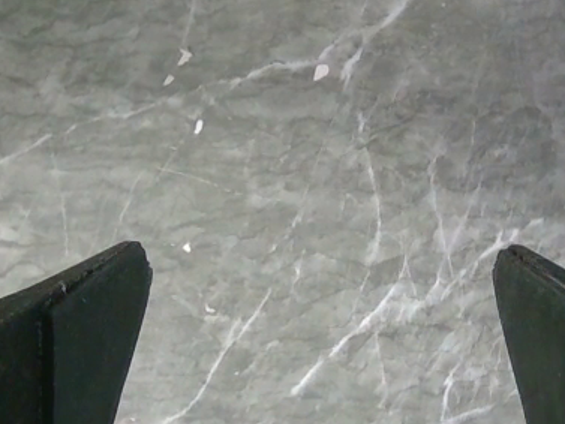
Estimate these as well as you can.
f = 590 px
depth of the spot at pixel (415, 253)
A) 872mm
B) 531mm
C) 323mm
C
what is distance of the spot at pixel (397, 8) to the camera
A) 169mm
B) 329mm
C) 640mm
B
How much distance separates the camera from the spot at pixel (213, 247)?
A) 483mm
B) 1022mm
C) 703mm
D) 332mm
D
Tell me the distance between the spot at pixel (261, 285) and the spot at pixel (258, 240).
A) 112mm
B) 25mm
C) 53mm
B
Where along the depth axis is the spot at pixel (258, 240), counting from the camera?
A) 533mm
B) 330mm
B
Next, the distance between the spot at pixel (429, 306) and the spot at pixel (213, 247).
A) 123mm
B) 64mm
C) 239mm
A
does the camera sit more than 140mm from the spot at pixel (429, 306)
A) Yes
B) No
A
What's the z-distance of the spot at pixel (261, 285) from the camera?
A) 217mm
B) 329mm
B
